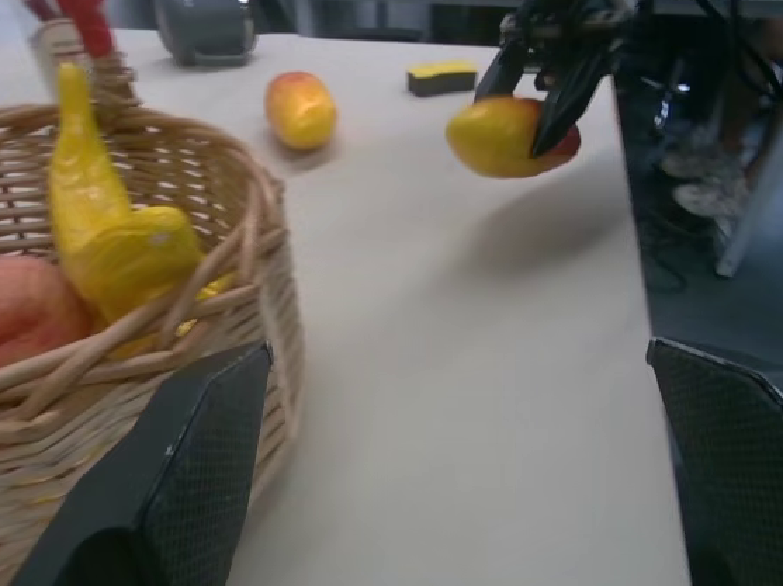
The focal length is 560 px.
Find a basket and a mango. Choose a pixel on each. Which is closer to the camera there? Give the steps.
Basket: pixel (30, 422), depth ≈ 12.2 cm
Mango: pixel (489, 134), depth ≈ 32.7 cm
Comparison: 12.2 < 32.7
Answer: basket
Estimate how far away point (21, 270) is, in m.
0.214
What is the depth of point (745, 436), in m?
0.075
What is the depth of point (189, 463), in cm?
6.6
